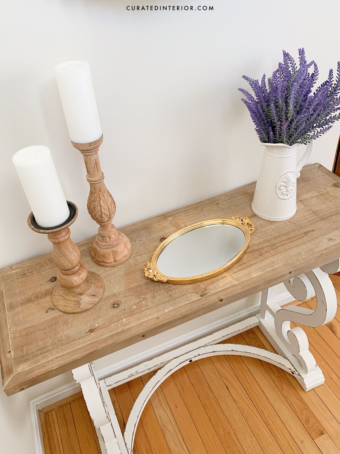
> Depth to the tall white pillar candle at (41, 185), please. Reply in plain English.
Roughly 85.8 cm.
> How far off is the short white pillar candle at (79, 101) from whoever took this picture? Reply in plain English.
Around 88.4 cm.
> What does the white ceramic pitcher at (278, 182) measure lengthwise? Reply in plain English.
Looks like 18.1 cm.
